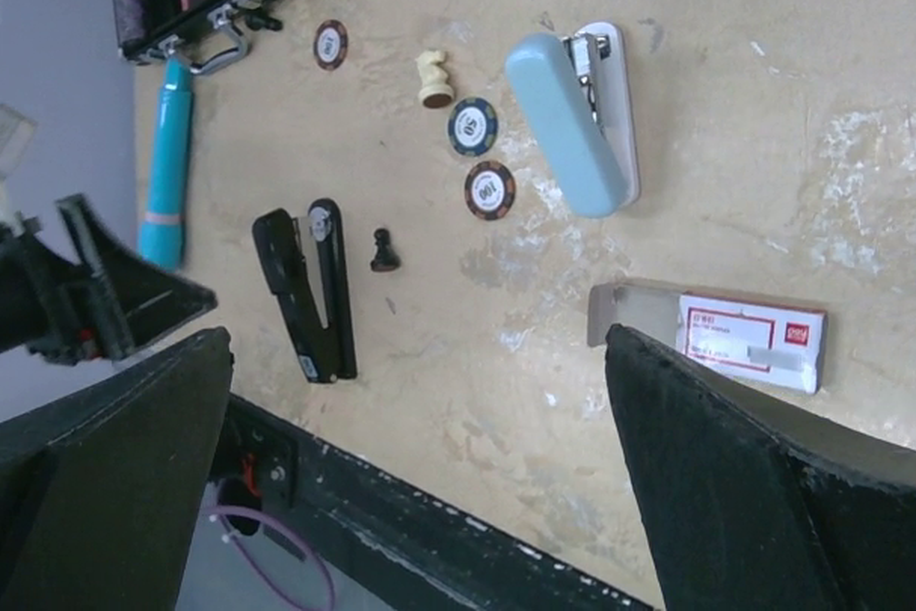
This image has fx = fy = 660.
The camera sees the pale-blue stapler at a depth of 31.5cm.
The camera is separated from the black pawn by 49.5cm.
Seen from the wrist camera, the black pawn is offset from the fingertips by 2.2cm left.
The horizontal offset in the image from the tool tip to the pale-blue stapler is 7.2cm right.
